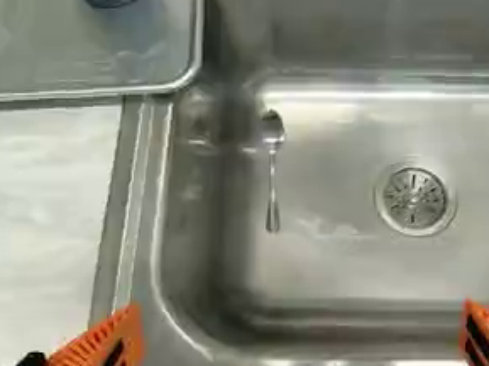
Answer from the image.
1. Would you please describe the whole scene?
A metal sink fills most of the view, with a spoon lying in its basin and a round drain to the right. A pale countertop is on the left, with a grey tray-like surface above it at the upper left. Orange gripper fingers can be seen at the bottom left and bottom right corners.
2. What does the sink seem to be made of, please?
The sink seems to be made of stainless steel.
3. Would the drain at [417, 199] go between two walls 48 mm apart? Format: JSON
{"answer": false}
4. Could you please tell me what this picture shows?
The picture shows a spoon lying in a metal sink, with a round drain to its right and orange gripper fingers at the bottom corners.
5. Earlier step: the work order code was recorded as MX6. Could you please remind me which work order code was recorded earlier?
The work order code recorded earlier was MX6.
